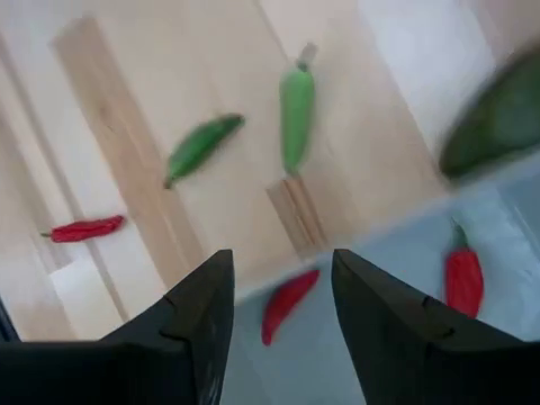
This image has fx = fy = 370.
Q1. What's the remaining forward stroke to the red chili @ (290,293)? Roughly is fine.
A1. Approximately 8 cm.

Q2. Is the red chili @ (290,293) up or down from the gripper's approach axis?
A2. Down.

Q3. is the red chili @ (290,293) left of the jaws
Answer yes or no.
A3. no

